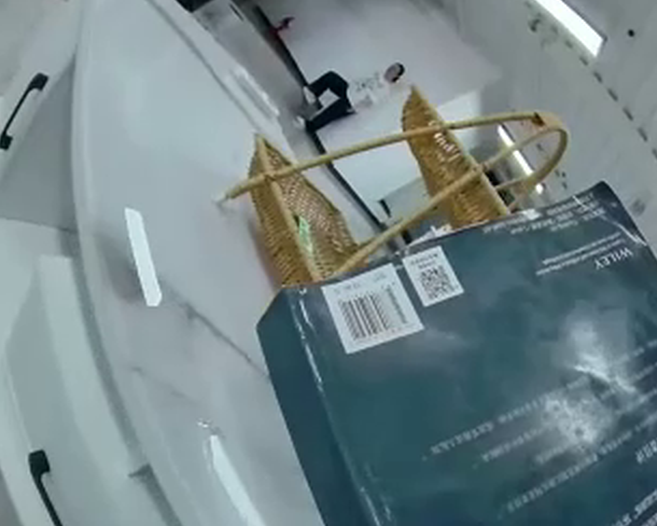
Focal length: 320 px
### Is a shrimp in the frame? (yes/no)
no

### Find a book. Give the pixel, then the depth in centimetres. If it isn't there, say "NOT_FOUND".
(526, 406), 9 centimetres

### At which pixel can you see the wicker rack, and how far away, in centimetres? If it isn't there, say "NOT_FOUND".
(378, 190), 566 centimetres

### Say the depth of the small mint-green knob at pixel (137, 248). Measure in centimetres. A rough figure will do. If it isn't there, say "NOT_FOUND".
NOT_FOUND

